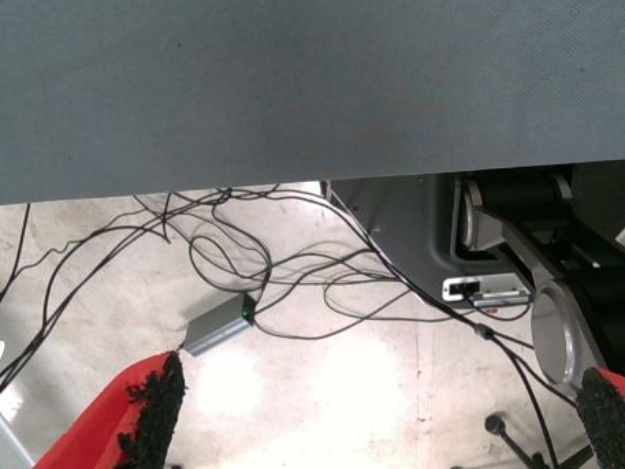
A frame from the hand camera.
depth to the spot at pixel (334, 361) (centimetres): 160
measured depth of the spot at pixel (596, 395) (centimetres): 9
depth of the spot at pixel (125, 327) (centimetres): 153
